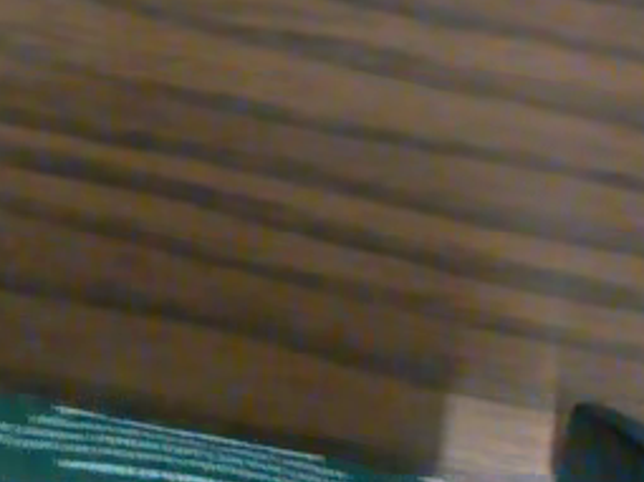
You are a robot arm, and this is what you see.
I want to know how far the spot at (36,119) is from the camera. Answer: 0.084 meters.
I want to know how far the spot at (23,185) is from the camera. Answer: 0.085 meters.
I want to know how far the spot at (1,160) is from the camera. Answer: 0.084 meters.
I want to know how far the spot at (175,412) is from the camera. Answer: 0.096 meters.
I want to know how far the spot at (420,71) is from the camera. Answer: 0.092 meters.
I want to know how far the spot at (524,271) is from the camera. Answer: 0.101 meters.
